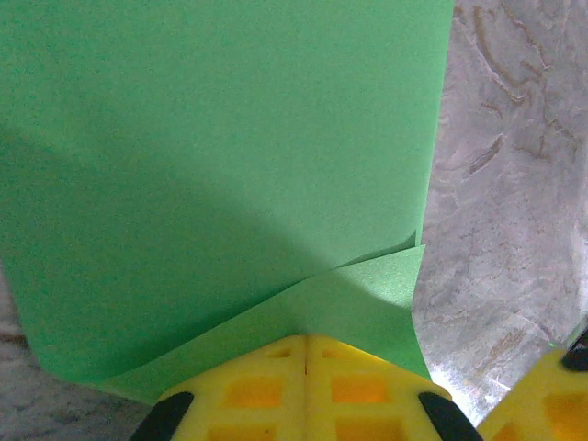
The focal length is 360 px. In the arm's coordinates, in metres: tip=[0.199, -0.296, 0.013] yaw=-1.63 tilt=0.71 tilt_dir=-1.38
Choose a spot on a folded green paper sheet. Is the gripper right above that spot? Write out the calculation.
Folded green paper sheet: pixel (220, 156)
Going straight down, the gripper lands at: (300, 354)
Error right in the image ~ -0.019 m
Error up in the image ~ 0.052 m
Image right, in the arm's axes = (cos(yaw), sin(yaw)) = (cos(-1.63), sin(-1.63)) = (-0.059, -0.998)
Image up, in the arm's axes = (-sin(yaw), cos(yaw)) = (0.998, -0.059)
Move = error right * image right + error up * image up = -0.019 * (-0.059, -0.998) + 0.052 * (0.998, -0.059) = (0.053, 0.016) m
Target = tip + move = (0.199, -0.296) + (0.053, 0.016) = (0.252, -0.280) m
Distance to move = sqrt(0.053**2 + 0.016**2) = 0.055 m
Lined up (within 0.02 m)? 0.055 >= 0.02, so no
